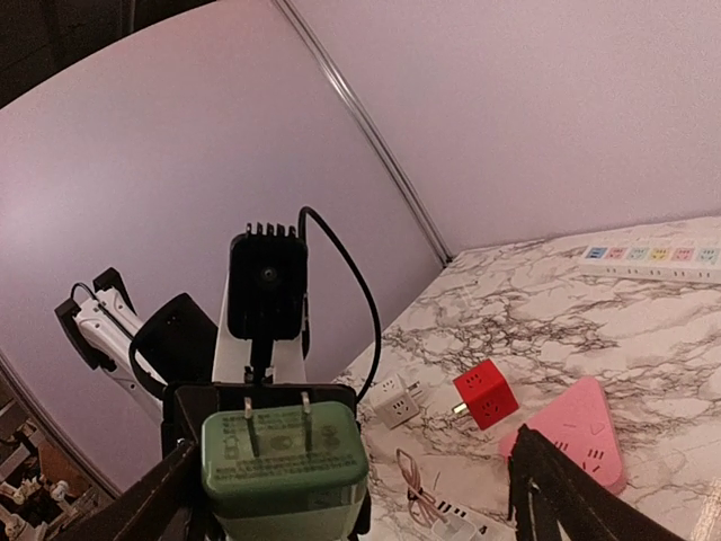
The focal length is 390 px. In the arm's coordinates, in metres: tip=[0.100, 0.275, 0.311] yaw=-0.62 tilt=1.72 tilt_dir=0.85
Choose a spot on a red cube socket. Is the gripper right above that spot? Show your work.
Red cube socket: at (487, 395)
Going straight down, the gripper lands at: (355, 464)
Offset right in the picture: about 0.036 m
Offset up in the picture: about 0.306 m
Picture right, in the arm's axes = (cos(yaw), sin(yaw)) = (cos(-0.62), sin(-0.62)) = (0.814, -0.581)
Picture up, in the arm's axes = (-sin(yaw), cos(yaw)) = (0.581, 0.814)
Move = offset right * picture right + offset up * picture up = 0.036 * (0.814, -0.581) + 0.306 * (0.581, 0.814) = (0.207, 0.228) m
New position = tip + move = (0.100, 0.275) + (0.207, 0.228) = (0.307, 0.503) m
Distance to move = sqrt(0.207^2 + 0.228^2) = 0.308 m
Lined up (within 0.02 m)? 0.308 >= 0.02, so no
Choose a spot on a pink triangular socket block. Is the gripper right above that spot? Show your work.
Pink triangular socket block: at (577, 423)
Going straight down, the gripper lands at: (355, 464)
Offset right in the picture: about 0.105 m
Offset up in the picture: about 0.200 m
Picture right, in the arm's axes = (cos(yaw), sin(yaw)) = (cos(-0.62), sin(-0.62)) = (0.814, -0.581)
Picture up, in the arm's axes = (-sin(yaw), cos(yaw)) = (0.581, 0.814)
Move = offset right * picture right + offset up * picture up = 0.105 * (0.814, -0.581) + 0.200 * (0.581, 0.814) = (0.202, 0.102) m
New position = tip + move = (0.100, 0.275) + (0.202, 0.102) = (0.302, 0.377) m
Distance to move = sqrt(0.202^2 + 0.102^2) = 0.226 m
Lined up (within 0.02 m)? 0.226 >= 0.02, so no
